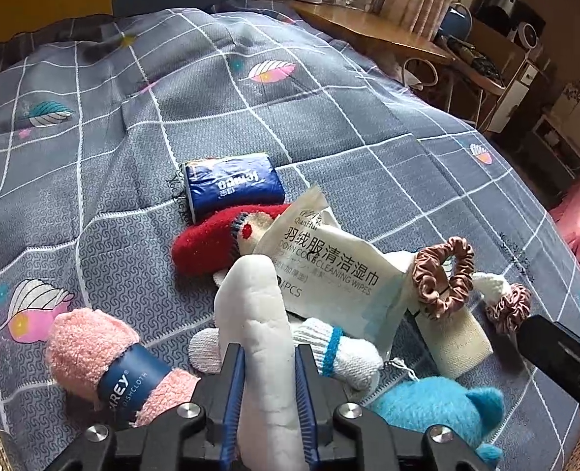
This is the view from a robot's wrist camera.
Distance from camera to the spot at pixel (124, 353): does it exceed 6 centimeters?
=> yes
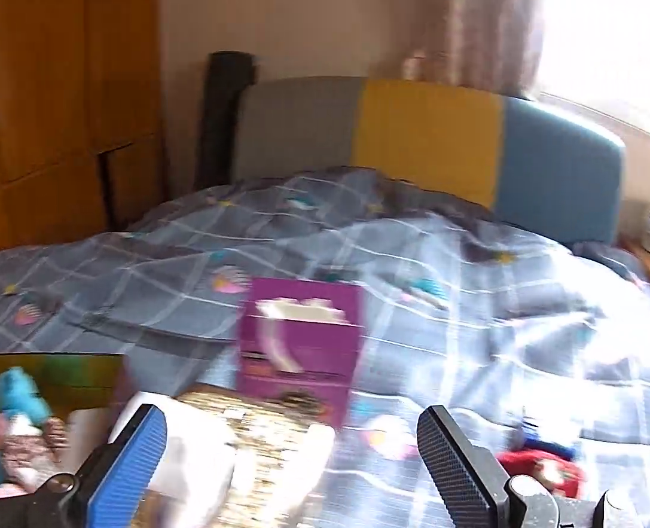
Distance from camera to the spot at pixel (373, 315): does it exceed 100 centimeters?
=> no
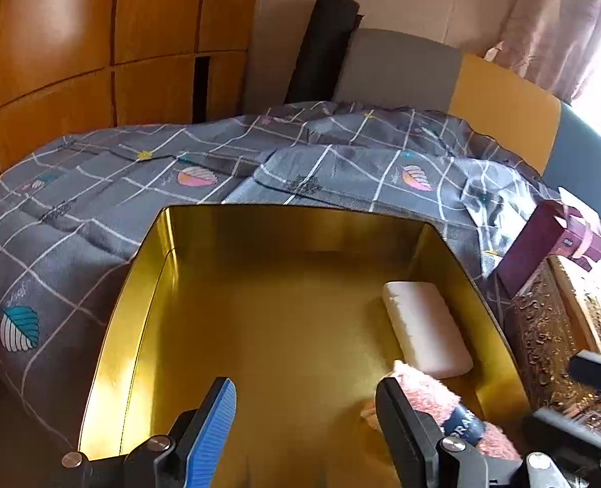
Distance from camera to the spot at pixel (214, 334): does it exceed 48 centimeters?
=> no
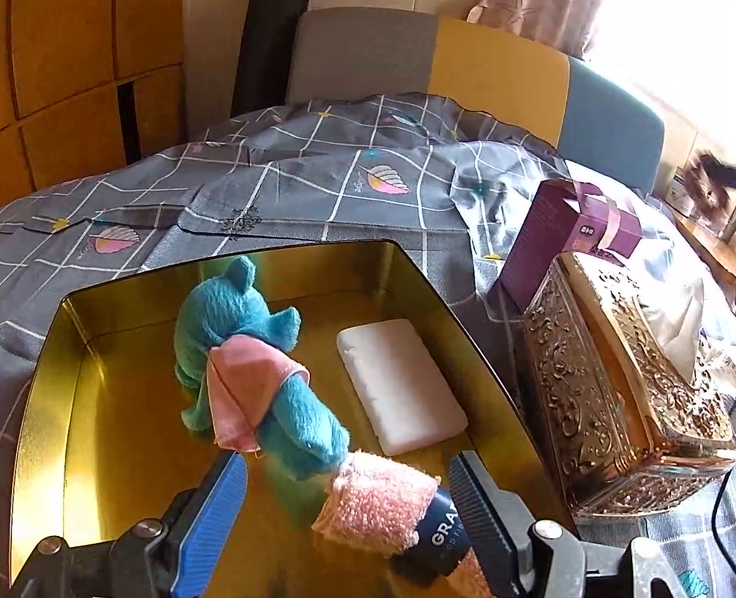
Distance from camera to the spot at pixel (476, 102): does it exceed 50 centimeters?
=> yes
